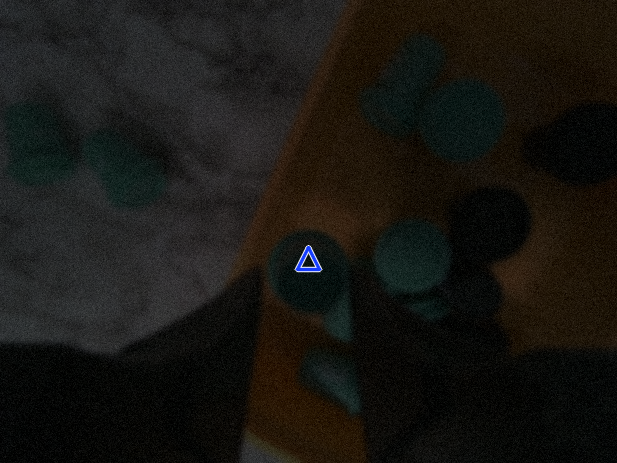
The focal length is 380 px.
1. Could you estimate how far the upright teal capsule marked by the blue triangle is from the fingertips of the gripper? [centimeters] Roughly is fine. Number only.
2
